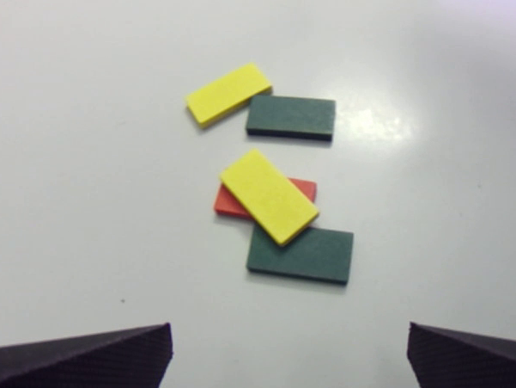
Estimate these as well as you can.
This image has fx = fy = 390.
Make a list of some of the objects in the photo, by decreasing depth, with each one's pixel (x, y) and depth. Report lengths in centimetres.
yellow rectangular block: [224, 95], 18.8 cm
dark green rectangular block: [269, 115], 18.2 cm
red rectangular block: [226, 204], 16.7 cm
yellow rectangular block: [272, 200], 16.0 cm
dark green rectangular block: [315, 254], 15.8 cm

